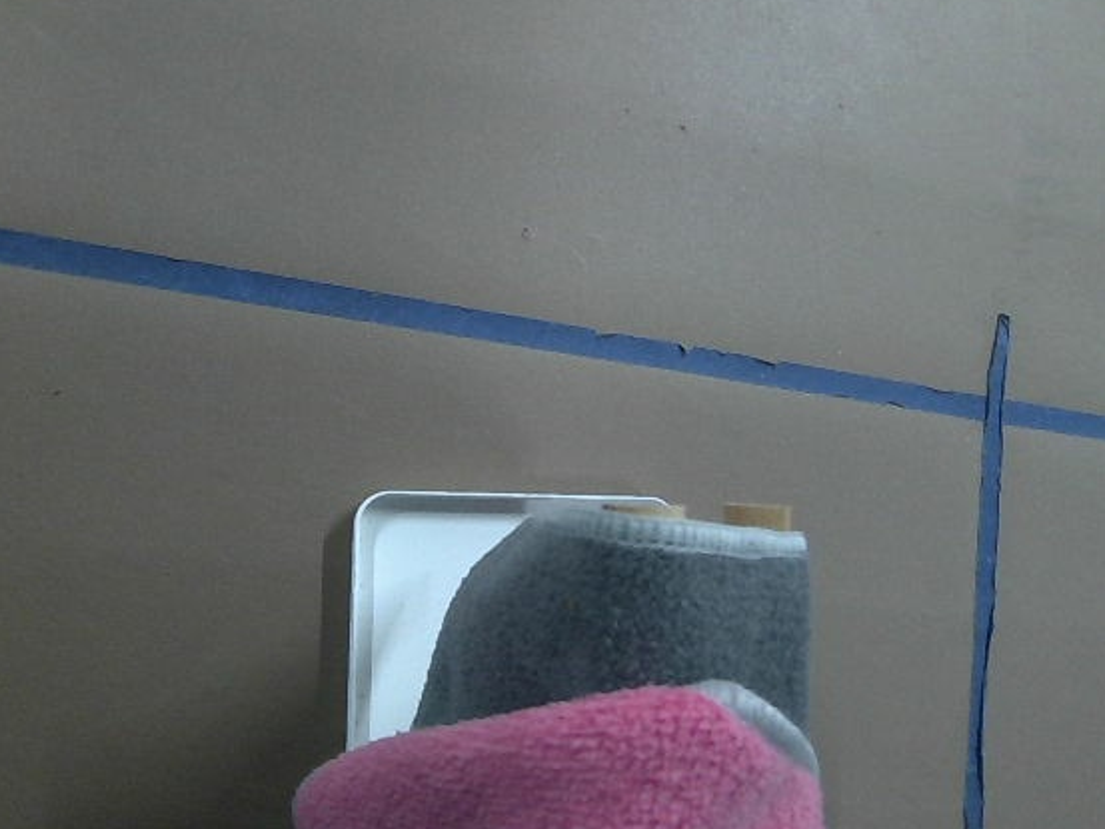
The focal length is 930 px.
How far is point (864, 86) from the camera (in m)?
0.351
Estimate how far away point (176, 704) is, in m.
0.269
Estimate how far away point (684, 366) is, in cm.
32.3
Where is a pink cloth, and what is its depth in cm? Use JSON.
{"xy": [594, 808], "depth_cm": 14.8}
